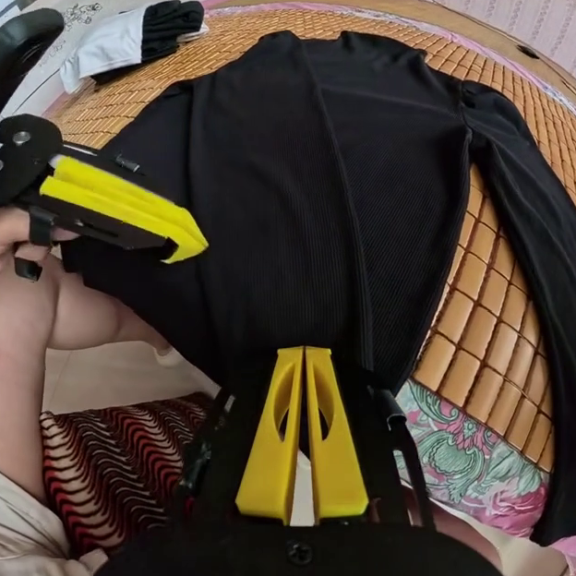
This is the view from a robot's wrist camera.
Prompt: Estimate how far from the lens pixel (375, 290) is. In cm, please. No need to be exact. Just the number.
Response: 20

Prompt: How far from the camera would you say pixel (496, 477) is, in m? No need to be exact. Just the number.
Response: 0.14

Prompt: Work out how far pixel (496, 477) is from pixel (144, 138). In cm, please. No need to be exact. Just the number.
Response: 57

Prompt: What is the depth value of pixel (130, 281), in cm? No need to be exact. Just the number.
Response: 26

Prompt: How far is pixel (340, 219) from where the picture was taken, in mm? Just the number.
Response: 225

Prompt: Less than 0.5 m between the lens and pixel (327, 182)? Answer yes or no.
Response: yes

